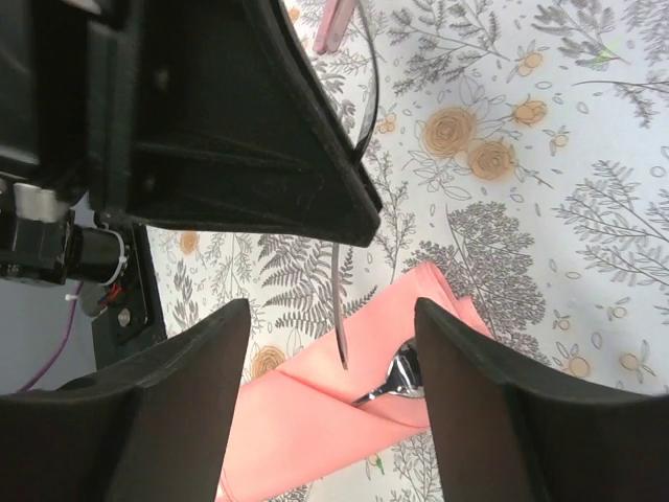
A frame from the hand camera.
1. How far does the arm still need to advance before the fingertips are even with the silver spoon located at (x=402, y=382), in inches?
1.1 inches.
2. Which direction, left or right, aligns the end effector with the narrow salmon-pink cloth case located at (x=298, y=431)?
Left.
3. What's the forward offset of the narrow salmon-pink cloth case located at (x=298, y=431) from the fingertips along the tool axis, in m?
0.011 metres.
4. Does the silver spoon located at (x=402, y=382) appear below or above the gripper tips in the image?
Below.
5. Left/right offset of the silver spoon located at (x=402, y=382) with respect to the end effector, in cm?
4.6 centimetres right.
